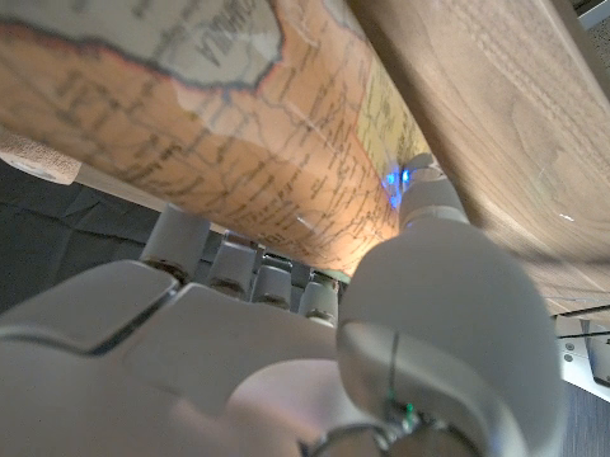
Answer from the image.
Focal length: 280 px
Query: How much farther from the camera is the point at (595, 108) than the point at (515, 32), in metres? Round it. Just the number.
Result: 0.02
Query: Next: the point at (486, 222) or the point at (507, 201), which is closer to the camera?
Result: point at (507, 201)
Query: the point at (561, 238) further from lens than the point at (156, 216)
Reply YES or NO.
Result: NO
